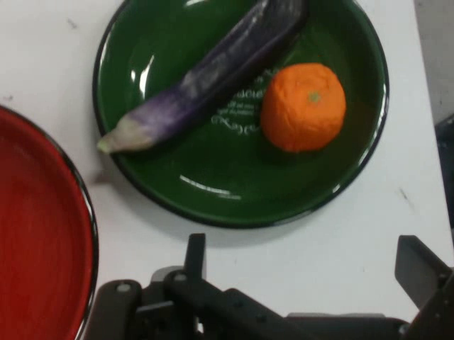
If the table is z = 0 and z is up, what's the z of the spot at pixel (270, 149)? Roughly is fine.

Relative to the table, the height of the spot at pixel (270, 149) is 0 centimeters.

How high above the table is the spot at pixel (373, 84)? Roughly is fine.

Relative to the table, the height of the spot at pixel (373, 84) is 3 centimeters.

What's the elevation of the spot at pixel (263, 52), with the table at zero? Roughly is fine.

Measured up from the table, the spot at pixel (263, 52) is at 3 centimeters.

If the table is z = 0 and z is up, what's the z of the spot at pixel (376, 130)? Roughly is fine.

Relative to the table, the height of the spot at pixel (376, 130) is 3 centimeters.

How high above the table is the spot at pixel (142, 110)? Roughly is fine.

The spot at pixel (142, 110) is 4 centimeters above the table.

